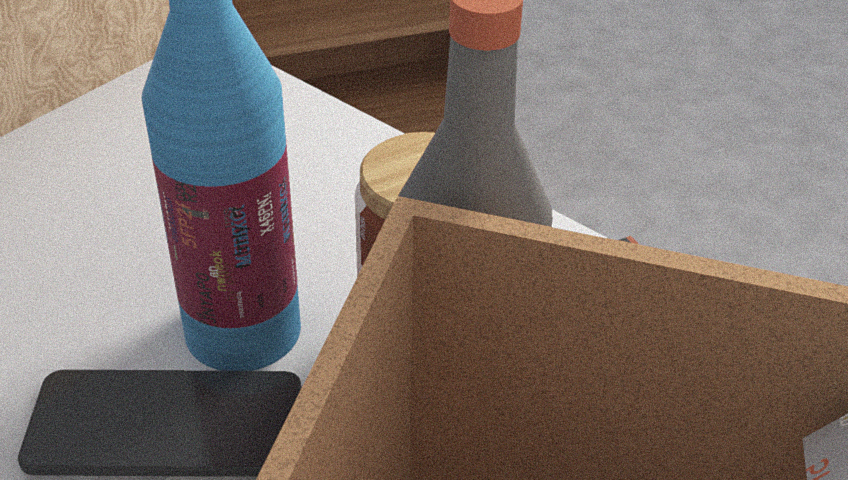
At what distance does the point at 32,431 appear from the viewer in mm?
644

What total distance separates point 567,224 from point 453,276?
33.6 cm

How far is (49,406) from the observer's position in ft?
2.160

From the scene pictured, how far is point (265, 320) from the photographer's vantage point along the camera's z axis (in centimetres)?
67.2

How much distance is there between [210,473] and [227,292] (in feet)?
0.344

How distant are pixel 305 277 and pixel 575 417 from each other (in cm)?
29.0

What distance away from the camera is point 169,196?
611mm

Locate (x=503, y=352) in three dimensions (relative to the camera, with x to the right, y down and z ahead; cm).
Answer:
(3.7, 5.2, 50.8)

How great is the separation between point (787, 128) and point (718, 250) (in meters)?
0.439

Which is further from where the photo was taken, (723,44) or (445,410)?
(723,44)

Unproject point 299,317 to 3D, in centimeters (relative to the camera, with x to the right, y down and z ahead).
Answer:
(-8.1, 5.0, 71.4)

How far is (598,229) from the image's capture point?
6.568ft

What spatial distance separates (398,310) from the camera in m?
0.479

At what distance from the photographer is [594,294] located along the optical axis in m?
0.469

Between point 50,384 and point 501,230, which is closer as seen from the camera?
point 501,230

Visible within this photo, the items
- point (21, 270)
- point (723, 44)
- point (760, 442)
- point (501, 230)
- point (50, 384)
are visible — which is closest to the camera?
point (501, 230)

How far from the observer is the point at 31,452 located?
0.632 metres

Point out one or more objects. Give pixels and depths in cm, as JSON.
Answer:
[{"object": "phone", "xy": [156, 422], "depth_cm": 65.1}]
